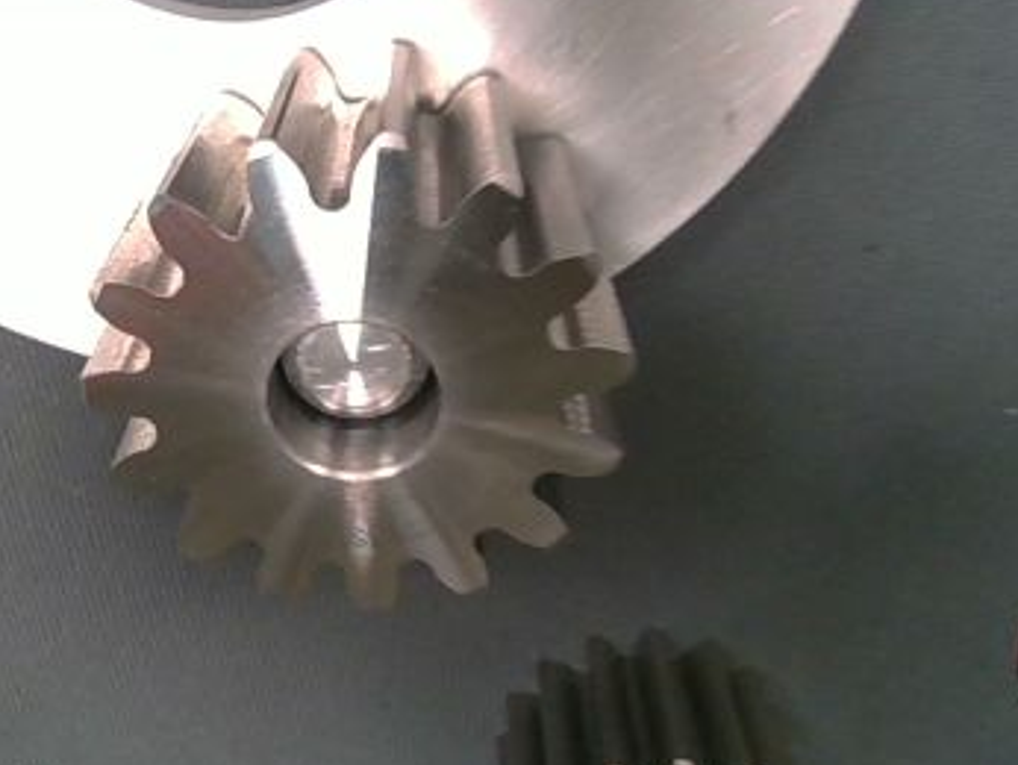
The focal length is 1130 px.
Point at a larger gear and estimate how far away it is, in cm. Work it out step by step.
Position in the image: (363, 342)
Edge pixels: (119, 413), (594, 255)
Span in pixels = √((594 - 119)² + (413 - 255)²) = 501 px
Actual span ≈ 4.5 cm
Depth = focal length · actual span / span in pixels = 1130 · 4.5 / 501 = 10.1 cm
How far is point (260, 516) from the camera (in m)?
0.111
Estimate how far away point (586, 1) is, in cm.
11.6
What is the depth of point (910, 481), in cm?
15.1
